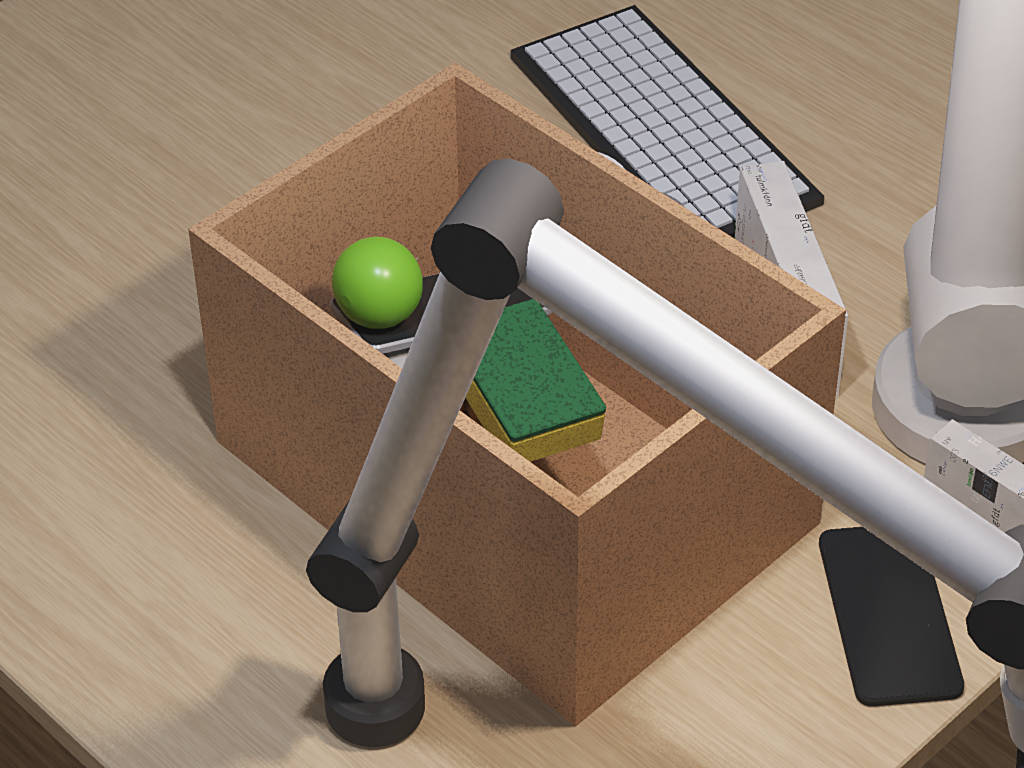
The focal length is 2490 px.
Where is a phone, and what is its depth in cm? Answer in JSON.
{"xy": [889, 621], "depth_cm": 176.3}
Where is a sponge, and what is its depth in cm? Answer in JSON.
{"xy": [534, 387], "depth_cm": 174.8}
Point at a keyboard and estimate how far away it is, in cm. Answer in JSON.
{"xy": [653, 112], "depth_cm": 214.2}
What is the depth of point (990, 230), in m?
1.731
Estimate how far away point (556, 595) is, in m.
1.630
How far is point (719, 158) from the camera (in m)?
2.099
